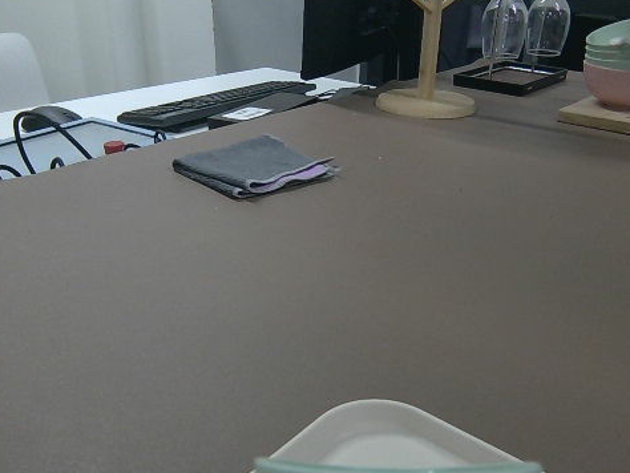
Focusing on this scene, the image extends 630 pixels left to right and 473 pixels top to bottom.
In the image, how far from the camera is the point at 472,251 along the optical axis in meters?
0.477

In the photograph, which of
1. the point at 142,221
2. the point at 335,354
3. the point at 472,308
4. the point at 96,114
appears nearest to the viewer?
the point at 335,354

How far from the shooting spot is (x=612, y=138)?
2.549ft

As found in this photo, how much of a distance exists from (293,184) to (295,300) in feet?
0.738

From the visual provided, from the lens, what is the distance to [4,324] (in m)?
0.383

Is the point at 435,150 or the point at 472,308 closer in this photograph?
the point at 472,308

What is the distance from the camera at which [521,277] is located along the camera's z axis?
0.438 m

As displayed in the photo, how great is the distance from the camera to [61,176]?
2.061ft

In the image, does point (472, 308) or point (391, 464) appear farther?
point (472, 308)

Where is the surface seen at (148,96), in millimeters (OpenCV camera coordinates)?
(-379, -319, 1433)

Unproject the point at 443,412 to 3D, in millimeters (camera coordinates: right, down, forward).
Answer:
(65, 89, 307)

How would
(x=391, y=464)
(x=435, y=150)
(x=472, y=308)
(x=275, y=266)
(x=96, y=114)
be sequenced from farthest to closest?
1. (x=96, y=114)
2. (x=435, y=150)
3. (x=275, y=266)
4. (x=472, y=308)
5. (x=391, y=464)

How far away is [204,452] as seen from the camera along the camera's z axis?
0.934 feet

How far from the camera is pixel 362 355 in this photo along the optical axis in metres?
0.353

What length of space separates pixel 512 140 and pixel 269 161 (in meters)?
0.322

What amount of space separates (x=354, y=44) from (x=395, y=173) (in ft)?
1.525

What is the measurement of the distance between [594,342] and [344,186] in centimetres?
30.2

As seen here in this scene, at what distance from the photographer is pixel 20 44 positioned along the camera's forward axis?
2182 millimetres

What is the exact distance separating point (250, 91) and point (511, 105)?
61.2cm

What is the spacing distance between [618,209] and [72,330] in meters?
0.470

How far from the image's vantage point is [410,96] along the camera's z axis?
937 mm

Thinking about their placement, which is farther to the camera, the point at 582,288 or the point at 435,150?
the point at 435,150

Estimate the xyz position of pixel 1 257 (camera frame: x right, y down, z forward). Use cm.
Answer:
(-22.9, 1.5, 46.5)
